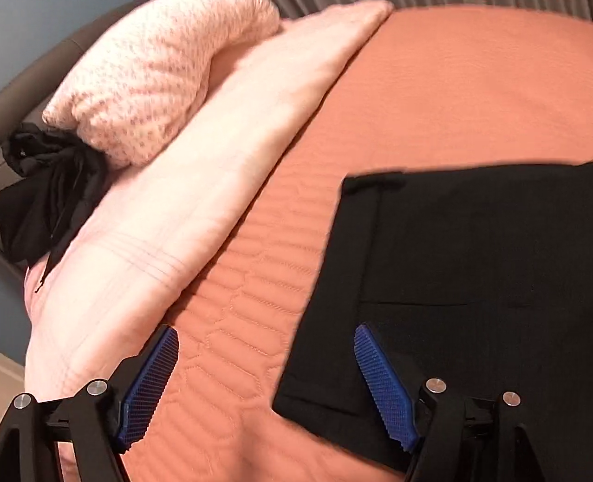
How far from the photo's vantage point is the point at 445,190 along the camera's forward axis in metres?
0.195

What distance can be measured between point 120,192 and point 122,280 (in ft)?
1.048

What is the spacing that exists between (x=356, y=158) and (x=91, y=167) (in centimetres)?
56.4

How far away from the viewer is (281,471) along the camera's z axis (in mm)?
134

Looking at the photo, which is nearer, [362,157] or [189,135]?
[362,157]

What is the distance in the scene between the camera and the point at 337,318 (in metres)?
0.167

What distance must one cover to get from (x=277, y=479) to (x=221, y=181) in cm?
27.6

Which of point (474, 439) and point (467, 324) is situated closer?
point (474, 439)

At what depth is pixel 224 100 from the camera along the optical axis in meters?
0.490

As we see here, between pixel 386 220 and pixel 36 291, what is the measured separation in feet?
2.161

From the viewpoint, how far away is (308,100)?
1.258 feet

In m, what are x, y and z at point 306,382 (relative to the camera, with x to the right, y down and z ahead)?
(0.007, 0.079, 0.148)

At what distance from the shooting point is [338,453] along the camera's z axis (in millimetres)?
131

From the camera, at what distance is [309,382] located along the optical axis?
148 mm

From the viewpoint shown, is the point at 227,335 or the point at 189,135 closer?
the point at 227,335

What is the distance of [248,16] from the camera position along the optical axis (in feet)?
2.090

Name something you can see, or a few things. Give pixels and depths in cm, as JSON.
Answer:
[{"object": "black pants", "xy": [475, 277], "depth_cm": 15.1}, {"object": "orange bedspread", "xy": [428, 96], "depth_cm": 31.4}, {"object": "pink pillow", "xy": [159, 81], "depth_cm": 44.0}]

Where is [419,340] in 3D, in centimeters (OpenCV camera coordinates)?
(6.9, 5.3, 14.2)
